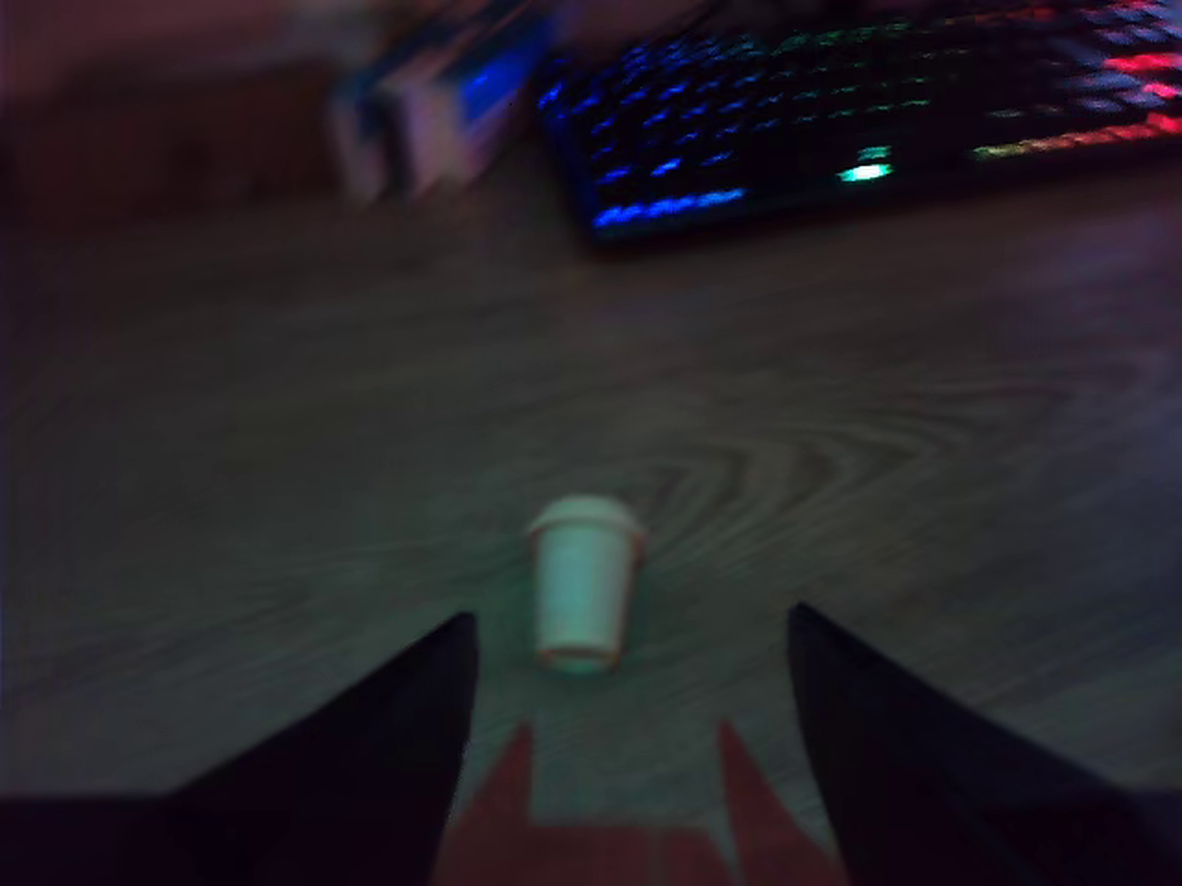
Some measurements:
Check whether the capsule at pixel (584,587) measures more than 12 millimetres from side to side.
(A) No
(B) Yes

B

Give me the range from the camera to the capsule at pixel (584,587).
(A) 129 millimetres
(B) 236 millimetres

B

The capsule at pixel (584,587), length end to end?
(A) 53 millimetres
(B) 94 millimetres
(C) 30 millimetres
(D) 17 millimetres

A

